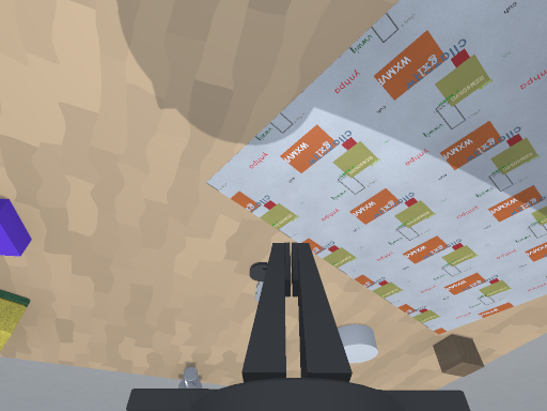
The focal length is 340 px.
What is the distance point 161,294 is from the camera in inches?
12.04

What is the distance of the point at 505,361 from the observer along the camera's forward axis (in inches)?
86.09

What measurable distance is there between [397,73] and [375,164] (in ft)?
0.182

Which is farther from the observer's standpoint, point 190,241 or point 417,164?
point 190,241

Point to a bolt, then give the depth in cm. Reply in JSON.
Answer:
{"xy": [190, 379], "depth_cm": 39.1}

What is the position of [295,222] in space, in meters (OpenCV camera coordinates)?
(0.015, 0.012, 0.242)

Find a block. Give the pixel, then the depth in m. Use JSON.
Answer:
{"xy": [457, 355], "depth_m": 0.345}

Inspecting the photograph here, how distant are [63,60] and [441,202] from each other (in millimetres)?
233

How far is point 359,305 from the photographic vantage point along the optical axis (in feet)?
1.049

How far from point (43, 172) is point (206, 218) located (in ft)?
0.339

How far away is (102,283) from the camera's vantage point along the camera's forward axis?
0.293 m

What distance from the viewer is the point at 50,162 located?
20.6 cm

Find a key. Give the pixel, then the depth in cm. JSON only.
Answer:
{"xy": [259, 275], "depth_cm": 28.2}

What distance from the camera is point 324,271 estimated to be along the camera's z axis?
11.13 inches

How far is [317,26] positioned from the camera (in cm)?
15.5

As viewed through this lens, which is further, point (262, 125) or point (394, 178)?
point (394, 178)

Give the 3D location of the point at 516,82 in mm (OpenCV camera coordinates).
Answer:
(122, -62, 174)

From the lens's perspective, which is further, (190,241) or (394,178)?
(190,241)

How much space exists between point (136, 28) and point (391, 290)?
27.0cm

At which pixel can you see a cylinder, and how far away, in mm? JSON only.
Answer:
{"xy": [358, 343], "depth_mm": 330}

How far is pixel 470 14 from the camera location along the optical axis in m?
0.152
